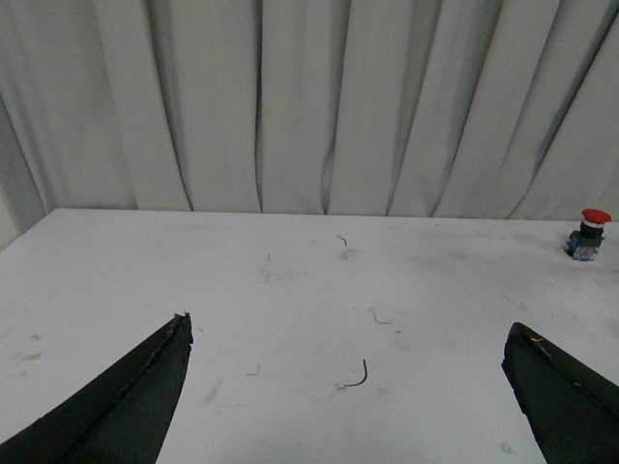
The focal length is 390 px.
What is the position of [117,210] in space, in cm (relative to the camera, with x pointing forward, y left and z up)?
(68.8, 34.5, 4.9)

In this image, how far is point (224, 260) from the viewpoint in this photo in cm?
56.7

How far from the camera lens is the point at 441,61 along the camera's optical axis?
52.6 cm

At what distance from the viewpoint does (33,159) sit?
0.61m

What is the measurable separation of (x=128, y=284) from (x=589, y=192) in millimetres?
761

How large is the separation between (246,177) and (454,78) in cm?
35.1

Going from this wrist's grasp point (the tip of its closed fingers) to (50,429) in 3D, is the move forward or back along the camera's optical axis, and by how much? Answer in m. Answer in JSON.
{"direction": "back", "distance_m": 0.041}

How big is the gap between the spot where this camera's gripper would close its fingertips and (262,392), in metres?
0.31

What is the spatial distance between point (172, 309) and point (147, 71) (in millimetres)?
327

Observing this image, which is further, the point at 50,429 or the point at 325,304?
the point at 325,304

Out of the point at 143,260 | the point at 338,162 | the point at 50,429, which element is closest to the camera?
the point at 50,429

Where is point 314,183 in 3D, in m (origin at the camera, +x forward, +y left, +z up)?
(0.653, -0.008, 0.092)

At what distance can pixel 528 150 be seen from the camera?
2.008 ft

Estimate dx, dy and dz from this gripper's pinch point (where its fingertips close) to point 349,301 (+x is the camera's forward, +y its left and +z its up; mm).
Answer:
(397, -42, -61)

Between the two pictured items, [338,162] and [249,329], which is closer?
[249,329]

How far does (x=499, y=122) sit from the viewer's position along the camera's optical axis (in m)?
0.57

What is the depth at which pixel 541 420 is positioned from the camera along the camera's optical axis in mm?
86

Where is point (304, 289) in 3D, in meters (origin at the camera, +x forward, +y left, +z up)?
(0.517, 0.008, -0.070)

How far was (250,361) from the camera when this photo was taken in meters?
0.41

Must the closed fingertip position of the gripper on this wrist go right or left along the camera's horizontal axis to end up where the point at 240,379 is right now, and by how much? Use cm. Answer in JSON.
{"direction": "left", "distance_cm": 7.9}

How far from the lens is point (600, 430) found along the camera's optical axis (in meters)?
0.07

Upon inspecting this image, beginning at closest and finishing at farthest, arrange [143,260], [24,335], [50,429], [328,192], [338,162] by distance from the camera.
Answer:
[50,429] → [24,335] → [143,260] → [338,162] → [328,192]

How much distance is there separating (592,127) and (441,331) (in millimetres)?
421

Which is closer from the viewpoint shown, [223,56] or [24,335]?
[24,335]

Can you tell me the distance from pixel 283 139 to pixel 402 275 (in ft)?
0.89

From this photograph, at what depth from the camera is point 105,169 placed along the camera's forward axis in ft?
2.10

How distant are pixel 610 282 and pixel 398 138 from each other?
1.228 feet
